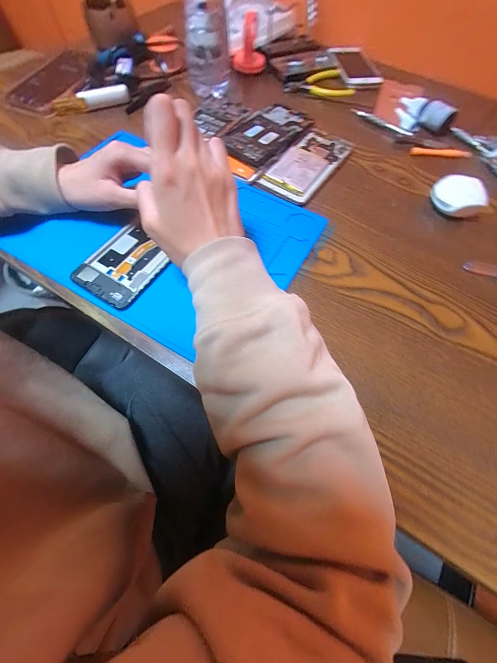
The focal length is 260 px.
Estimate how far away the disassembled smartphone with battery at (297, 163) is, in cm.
35.0
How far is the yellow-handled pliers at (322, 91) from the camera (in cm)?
43.3
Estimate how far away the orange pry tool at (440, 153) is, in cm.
37.5
